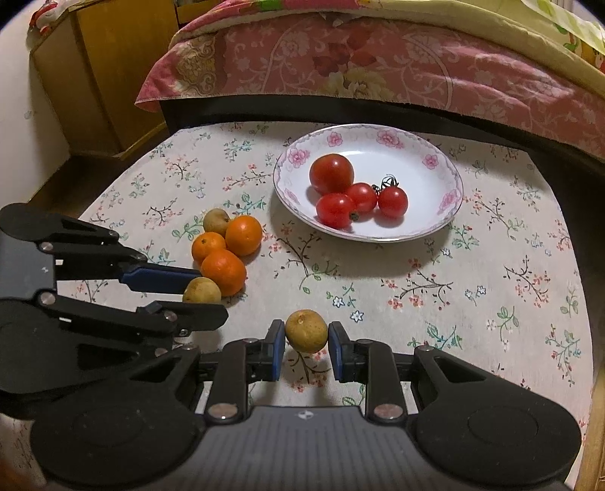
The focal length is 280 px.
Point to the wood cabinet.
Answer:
(95, 76)

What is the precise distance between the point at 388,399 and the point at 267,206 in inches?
9.68

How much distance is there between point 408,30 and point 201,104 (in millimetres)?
332

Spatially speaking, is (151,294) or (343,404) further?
(151,294)

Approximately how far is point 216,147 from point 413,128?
0.268m

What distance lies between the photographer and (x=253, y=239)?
23.1 cm

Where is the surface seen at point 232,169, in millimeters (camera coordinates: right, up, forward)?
(-88, 116, 327)

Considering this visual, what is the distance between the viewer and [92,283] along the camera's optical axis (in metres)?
0.234

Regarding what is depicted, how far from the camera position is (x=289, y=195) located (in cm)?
25.1

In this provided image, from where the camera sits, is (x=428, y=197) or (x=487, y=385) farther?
(x=428, y=197)

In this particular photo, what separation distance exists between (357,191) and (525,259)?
0.589ft

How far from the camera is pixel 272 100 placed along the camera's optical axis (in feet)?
1.157

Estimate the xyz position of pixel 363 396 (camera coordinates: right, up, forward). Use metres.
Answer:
(0.039, -0.088, 0.170)

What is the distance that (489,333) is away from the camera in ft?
0.593

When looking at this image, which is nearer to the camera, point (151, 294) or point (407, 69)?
point (151, 294)

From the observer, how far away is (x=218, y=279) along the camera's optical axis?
203mm

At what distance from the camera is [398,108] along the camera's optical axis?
0.299 m

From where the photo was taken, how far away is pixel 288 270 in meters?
0.234
